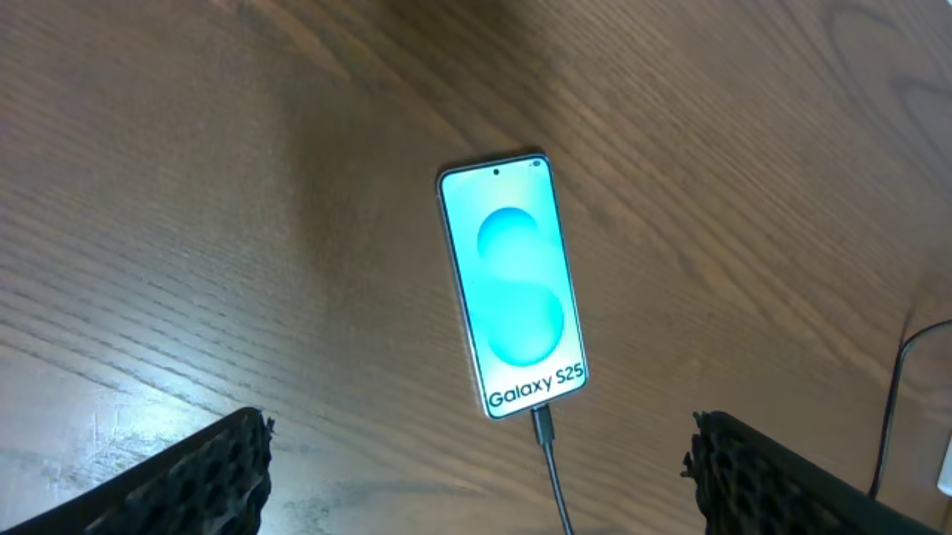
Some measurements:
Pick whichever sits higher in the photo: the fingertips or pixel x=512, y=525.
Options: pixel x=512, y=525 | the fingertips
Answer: the fingertips
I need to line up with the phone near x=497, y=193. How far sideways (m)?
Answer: right by 0.010 m
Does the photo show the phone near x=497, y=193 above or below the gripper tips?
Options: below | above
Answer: above
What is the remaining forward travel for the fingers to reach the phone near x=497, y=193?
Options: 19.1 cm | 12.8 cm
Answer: 19.1 cm
